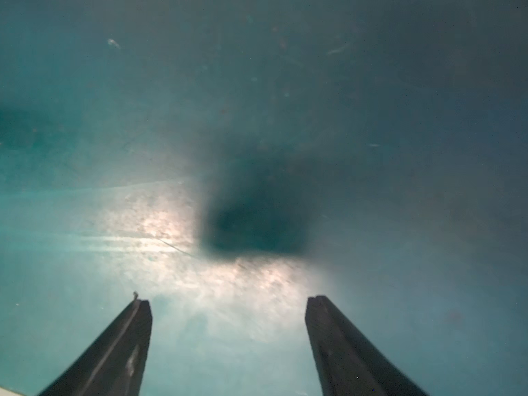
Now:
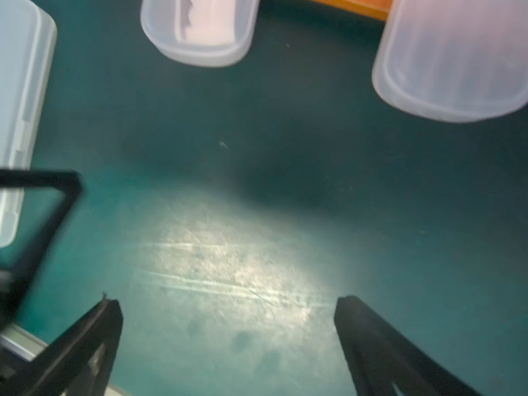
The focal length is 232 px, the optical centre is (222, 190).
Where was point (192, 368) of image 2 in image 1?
hidden
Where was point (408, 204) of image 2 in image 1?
[355, 111]
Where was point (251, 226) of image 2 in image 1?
[160, 157]
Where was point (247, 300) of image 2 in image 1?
[162, 254]
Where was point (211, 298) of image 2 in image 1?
[116, 257]
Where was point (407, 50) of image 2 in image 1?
out of view
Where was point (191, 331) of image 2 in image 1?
[93, 302]
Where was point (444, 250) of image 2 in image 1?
[397, 167]
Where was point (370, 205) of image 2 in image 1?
[309, 116]
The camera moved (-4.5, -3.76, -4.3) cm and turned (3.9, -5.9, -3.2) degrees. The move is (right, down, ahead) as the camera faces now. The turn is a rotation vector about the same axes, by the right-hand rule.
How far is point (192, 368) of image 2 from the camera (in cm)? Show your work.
In image 1: hidden, so can't triangulate
Estimated depth ≈ 19.5 cm
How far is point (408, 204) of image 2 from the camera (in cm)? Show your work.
In image 1: (355, 111)
Lens distortion: small, but non-square pixels can throw off triangulation
Estimated depth ≈ 16.7 cm
